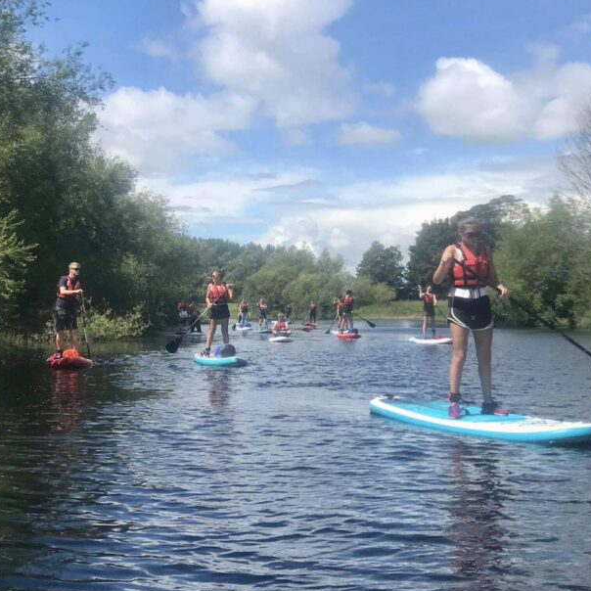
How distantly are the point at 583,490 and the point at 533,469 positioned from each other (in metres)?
1.06

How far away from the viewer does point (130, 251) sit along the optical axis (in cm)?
4928

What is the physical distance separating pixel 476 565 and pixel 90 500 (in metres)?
3.36

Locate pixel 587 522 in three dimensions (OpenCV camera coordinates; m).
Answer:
(2.22, 1.72, 7.29)

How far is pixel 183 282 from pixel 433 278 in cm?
5442

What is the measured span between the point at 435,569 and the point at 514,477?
10.9ft

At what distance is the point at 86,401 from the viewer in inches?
594

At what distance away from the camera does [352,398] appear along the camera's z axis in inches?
621

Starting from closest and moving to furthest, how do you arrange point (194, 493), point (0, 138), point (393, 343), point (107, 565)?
point (107, 565) < point (194, 493) < point (0, 138) < point (393, 343)

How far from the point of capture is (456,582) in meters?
5.75

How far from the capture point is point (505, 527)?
7.09 metres

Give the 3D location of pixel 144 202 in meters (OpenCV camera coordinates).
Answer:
(-10.15, -6.26, 60.10)

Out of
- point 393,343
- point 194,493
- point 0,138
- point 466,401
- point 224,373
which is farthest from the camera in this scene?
point 393,343

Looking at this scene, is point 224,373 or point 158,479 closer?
point 158,479

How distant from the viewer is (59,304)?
2185cm

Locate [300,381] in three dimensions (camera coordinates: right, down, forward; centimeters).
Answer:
(10, 176, 1909)

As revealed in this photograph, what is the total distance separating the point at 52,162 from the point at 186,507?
1102 inches

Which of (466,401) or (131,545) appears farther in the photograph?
(466,401)

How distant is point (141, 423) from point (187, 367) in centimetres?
1063

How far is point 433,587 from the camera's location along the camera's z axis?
223 inches

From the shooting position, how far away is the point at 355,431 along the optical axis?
11.9 m

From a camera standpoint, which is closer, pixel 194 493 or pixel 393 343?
pixel 194 493

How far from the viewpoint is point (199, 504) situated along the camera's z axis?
7.67m
